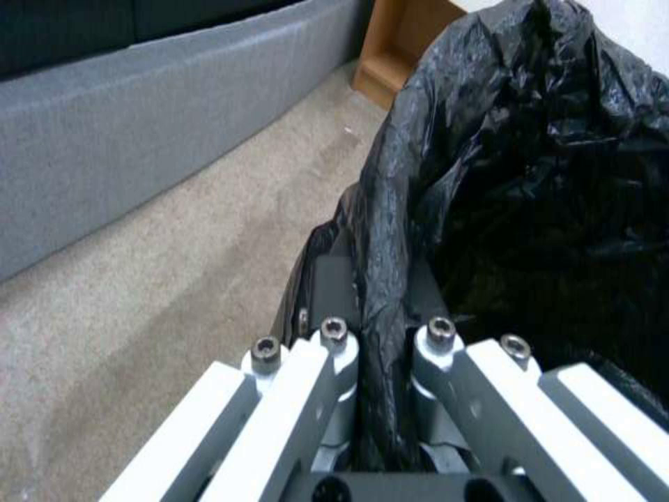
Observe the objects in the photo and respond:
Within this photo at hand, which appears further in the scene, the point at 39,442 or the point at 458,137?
the point at 39,442

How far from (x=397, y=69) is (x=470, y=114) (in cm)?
100.8

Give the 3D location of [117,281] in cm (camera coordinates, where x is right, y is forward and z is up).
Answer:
(-30.3, 47.1, -3.3)

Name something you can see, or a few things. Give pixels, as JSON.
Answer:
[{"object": "black bag", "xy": [488, 173]}]

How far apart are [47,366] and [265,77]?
510 millimetres

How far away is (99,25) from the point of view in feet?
1.304

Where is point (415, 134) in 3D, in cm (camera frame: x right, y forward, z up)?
(3.1, 13.3, 3.4)

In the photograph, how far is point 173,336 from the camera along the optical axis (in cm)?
45.7

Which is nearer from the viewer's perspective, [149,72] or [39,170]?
[39,170]

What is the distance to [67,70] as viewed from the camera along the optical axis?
0.383 metres

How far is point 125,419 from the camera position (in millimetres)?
387

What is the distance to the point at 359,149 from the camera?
866 mm

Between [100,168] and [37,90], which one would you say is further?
[100,168]

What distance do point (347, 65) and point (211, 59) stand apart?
66.7 centimetres

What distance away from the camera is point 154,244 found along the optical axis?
523mm

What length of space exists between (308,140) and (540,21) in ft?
2.258

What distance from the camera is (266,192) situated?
2.187 ft

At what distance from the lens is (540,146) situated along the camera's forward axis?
170 millimetres
